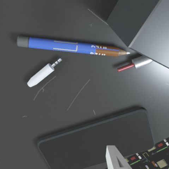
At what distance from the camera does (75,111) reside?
0.268 metres

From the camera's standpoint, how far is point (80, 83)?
0.819ft

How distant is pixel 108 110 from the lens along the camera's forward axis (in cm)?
27.2

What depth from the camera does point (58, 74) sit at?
241 mm

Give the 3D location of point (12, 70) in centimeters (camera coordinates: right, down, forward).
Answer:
(-7.7, -1.5, 23.2)

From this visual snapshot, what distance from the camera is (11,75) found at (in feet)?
0.770

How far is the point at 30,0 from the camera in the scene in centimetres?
20.1

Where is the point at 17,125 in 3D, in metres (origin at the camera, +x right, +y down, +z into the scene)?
(-0.083, 0.051, 0.268)

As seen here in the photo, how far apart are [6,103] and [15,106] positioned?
0.037 ft

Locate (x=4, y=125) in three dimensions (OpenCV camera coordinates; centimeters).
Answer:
(-9.9, 5.1, 26.6)

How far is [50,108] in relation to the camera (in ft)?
0.858

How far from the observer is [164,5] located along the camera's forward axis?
0.466ft

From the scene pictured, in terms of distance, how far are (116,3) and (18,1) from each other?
92mm

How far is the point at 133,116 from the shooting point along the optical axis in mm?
271
